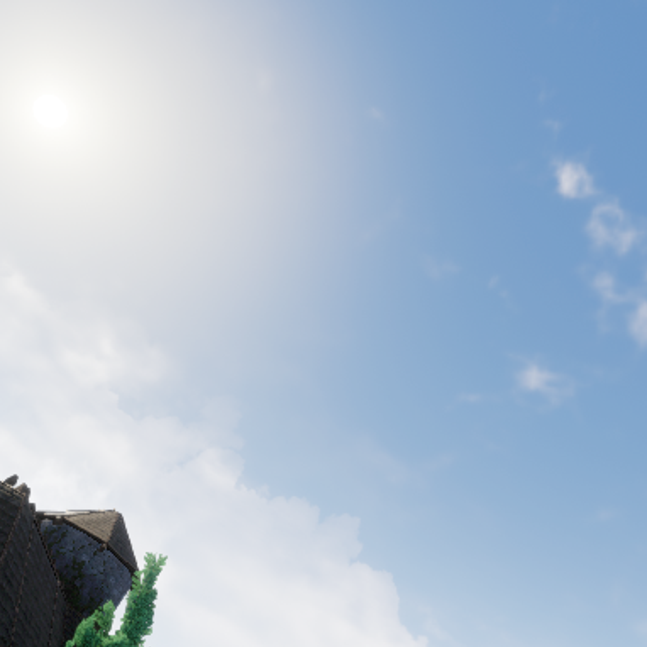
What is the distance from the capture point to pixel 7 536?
1387cm

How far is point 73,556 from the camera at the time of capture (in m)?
24.2

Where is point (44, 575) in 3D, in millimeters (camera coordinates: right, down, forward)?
(-9515, 8549, 18272)

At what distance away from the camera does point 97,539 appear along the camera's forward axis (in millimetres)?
24729

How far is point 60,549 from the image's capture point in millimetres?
24289

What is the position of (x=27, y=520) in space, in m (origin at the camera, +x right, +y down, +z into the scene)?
(-8.69, 5.78, 15.72)

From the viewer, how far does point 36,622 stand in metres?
17.3

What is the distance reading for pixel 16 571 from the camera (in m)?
14.6

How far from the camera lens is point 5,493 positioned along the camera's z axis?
15164mm

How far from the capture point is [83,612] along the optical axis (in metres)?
23.7

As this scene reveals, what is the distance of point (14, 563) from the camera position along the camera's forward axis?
47.5 ft
